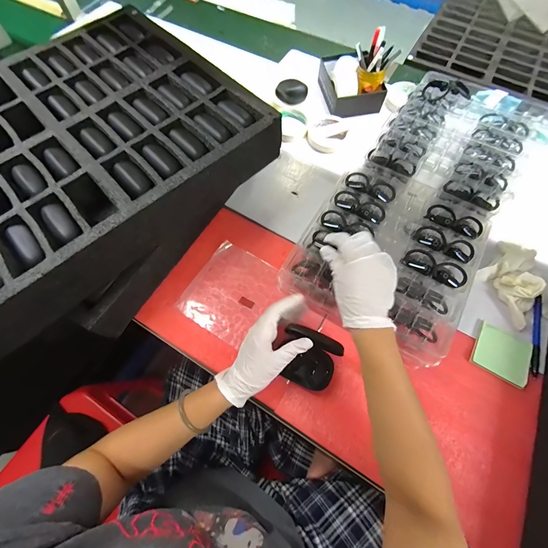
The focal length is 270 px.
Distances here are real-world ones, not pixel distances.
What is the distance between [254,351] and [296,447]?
323mm

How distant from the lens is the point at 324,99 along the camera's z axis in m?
0.67

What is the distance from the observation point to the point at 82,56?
48.9 centimetres

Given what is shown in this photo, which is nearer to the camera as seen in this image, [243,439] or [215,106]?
[215,106]

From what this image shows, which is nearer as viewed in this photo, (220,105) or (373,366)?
(373,366)

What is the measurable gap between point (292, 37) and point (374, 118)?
43.1cm

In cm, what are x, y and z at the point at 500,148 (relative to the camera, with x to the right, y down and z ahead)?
(39.7, -22.0, 47.9)

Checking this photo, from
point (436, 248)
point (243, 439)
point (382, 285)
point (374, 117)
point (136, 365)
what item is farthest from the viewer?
point (136, 365)

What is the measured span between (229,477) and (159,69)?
2.335ft

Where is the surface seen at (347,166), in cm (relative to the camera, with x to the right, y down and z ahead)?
(16.0, -23.4, 59.3)

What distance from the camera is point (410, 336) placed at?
0.40 m

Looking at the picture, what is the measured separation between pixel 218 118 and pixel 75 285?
12.85 inches

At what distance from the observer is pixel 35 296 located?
1.093 feet

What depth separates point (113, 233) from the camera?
1.151 feet

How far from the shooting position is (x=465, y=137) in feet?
1.64

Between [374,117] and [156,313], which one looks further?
[374,117]

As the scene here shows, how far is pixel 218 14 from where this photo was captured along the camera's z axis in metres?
0.85

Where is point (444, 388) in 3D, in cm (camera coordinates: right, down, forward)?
(25.8, 17.4, 41.5)

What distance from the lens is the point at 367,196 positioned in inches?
18.33

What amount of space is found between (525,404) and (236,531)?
0.43 metres

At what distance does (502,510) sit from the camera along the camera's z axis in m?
0.36

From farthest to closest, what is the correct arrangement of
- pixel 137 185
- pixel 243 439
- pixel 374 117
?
pixel 374 117
pixel 243 439
pixel 137 185

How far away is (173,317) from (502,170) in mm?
607
